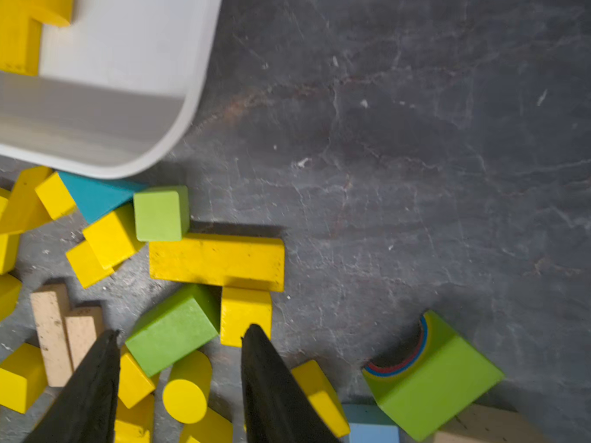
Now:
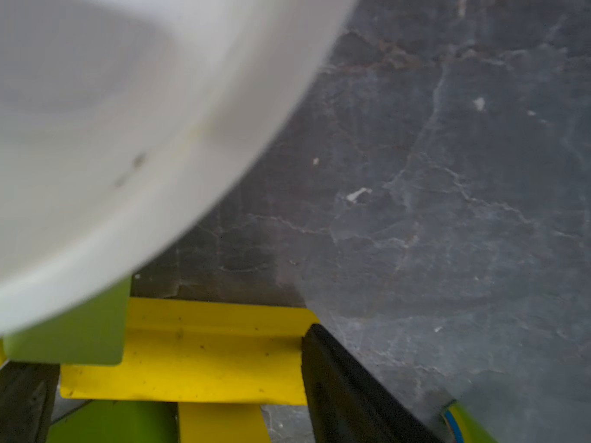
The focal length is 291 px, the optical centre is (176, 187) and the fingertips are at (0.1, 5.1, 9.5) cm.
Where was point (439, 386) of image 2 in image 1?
[409, 295]
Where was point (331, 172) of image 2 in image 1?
[285, 152]
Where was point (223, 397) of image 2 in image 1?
[241, 282]
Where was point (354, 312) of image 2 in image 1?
[323, 235]
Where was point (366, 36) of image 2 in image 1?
[287, 84]
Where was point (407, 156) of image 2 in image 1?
[328, 138]
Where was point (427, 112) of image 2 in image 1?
[332, 113]
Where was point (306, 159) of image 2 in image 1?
[270, 147]
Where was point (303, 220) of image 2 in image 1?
[275, 179]
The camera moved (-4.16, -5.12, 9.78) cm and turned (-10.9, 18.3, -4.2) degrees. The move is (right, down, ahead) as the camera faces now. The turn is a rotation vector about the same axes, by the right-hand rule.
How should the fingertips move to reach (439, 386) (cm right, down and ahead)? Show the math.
Same point in image 1: (409, 295)
Lens distortion: small
Without the rotation = (409, 295) rotated by (10.9, -18.3, 4.2) degrees = (273, 233)
Disparity in x = 273 - 439 = -166 px
Pixels from centre = 273 - 176 = 97 px
Depth = (focal length * move right - pixels from centre * move ahead) / disparity = (291 * (-4.16) - 97 * 9.78) / (-166) = (-1210.56 - 948.66) / (-166) = -2159.22 / (-166) = 13.0 cm
Right of the camera: about 11.8 cm
Down from the camera: about 8.3 cm
From the fingertips = (right, down, depth) - fingertips = (11.8, 8.3, 13.0) - (0.1, 5.1, 9.5) = (11.7, 3.2, 3.5) cm
Is that point where the fingertips would close? no
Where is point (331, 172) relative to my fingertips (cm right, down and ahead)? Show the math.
Same point in image 1: (285, 152)
Lens distortion: small
Without the rotation = (285, 152) rotated by (10.9, -18.3, 4.2) degrees = (194, 102)
Disparity in x = 194 - 331 = -137 px
Pixels from centre = 194 - 176 = 18 px
Depth = (focal length * move right - pixels from centre * move ahead) / disparity = (291 * (-4.16) - 18 * 9.78) / (-137) = (-1210.56 - 176.04) / (-137) = -1386.6 / (-137) = 10.1 cm
Right of the camera = (x - centre x) * depth / focal length = (331 - 176) * 10.1 / 291 = 5.4 cm
Down from the camera = (y - centre y) * depth / focal length = (172 - 187) * 10.1 / 291 = -0.5 cm
From the fingertips = (right, down, depth) - fingertips = (5.4, -0.5, 10.1) - (0.1, 5.1, 9.5) = (5.3, -5.6, 0.6) cm
Is that point where the fingertips would close? no
